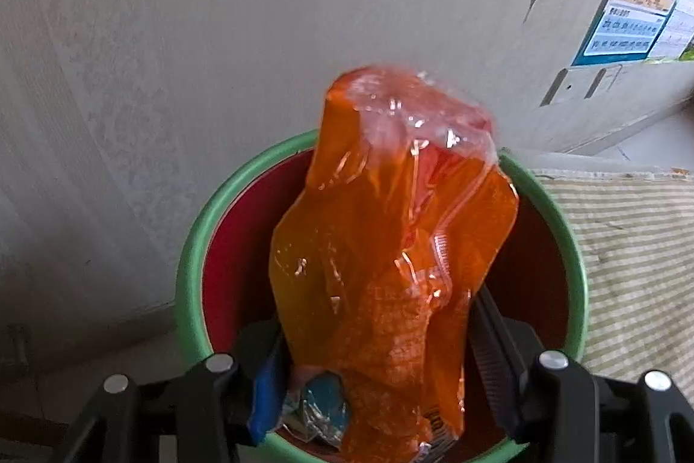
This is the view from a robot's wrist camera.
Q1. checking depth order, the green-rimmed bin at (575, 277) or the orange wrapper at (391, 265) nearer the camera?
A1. the orange wrapper

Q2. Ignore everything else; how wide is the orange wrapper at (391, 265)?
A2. 5.7 centimeters

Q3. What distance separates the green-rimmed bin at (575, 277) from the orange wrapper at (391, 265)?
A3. 18.2 centimeters

